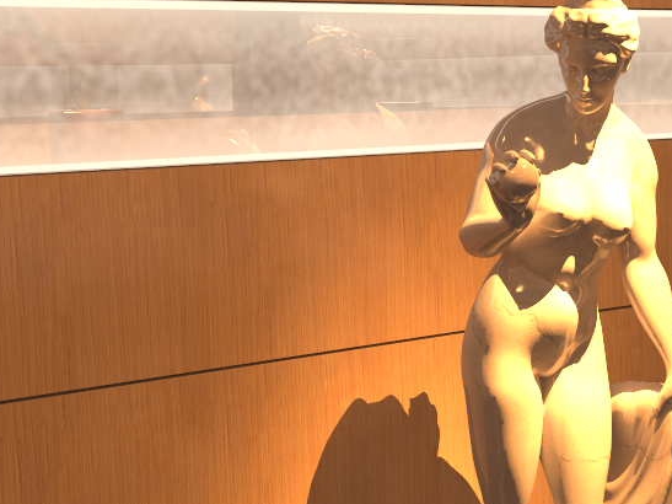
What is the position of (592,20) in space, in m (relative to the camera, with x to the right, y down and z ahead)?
(0.54, -0.49, 2.25)

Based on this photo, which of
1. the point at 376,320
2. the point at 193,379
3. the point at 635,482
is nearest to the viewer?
the point at 635,482

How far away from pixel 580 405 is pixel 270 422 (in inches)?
32.3

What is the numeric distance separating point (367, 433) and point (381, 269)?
0.45m

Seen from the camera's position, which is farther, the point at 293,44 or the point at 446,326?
the point at 446,326

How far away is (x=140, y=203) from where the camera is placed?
2662 millimetres

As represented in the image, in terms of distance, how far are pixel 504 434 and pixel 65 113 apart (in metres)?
1.25

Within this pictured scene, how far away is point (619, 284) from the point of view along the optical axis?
3319 millimetres

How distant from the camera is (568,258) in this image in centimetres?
245

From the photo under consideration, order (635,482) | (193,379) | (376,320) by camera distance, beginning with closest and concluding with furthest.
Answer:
(635,482), (193,379), (376,320)

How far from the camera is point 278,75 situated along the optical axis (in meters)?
2.77

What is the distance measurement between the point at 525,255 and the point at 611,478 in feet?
2.05

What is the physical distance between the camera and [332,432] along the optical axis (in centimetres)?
296

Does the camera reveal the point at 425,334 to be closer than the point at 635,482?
No

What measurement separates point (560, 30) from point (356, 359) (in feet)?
3.60

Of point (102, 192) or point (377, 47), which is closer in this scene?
point (102, 192)

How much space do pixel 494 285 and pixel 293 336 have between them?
634mm

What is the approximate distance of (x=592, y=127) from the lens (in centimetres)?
243

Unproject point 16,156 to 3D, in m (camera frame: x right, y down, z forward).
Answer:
(-0.72, -0.22, 2.54)

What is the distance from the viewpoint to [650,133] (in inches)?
130

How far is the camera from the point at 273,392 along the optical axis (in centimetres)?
287

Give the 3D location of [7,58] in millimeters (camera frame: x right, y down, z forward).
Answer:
(-734, -437, 2499)

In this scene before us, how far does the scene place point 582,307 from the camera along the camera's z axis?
251 cm
